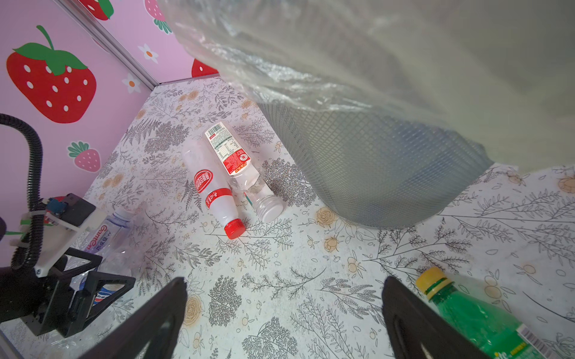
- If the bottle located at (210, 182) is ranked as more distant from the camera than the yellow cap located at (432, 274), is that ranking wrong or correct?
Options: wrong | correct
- correct
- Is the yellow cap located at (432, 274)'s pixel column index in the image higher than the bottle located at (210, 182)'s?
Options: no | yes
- yes
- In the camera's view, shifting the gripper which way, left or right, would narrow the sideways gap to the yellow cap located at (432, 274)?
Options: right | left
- right
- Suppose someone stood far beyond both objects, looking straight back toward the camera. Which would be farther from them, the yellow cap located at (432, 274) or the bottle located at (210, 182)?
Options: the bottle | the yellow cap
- the yellow cap
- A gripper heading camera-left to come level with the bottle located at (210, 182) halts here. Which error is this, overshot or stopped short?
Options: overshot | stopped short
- stopped short
